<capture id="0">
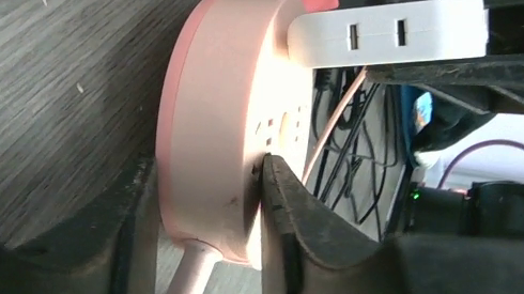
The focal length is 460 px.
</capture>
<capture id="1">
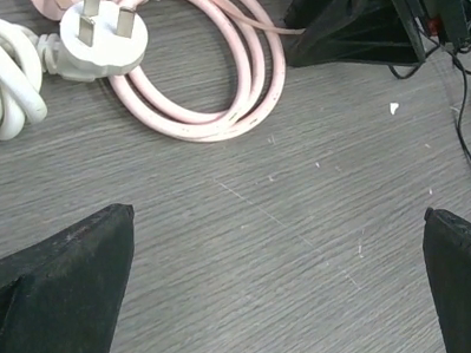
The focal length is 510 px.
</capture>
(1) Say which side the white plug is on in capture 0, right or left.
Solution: Right.
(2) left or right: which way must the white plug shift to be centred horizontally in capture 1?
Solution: Right.
